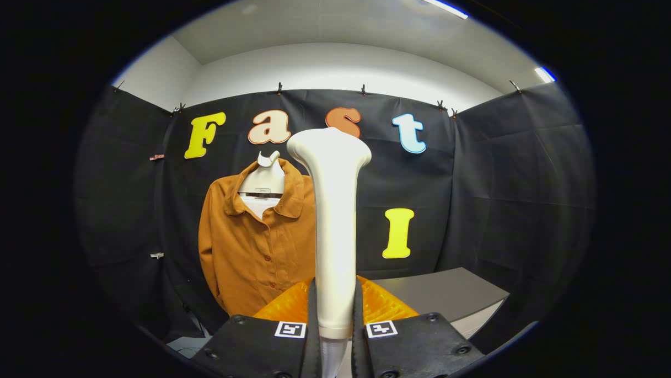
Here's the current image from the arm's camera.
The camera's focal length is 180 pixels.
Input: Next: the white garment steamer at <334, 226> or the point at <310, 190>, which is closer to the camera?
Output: the white garment steamer at <334, 226>
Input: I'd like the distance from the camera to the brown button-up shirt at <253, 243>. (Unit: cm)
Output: 43.2 cm
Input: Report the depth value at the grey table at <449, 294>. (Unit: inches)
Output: 14.2 in
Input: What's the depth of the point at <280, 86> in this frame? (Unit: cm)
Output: 89.8 cm
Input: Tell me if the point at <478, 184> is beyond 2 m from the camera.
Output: nope
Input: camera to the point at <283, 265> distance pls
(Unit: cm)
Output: 42.3 cm
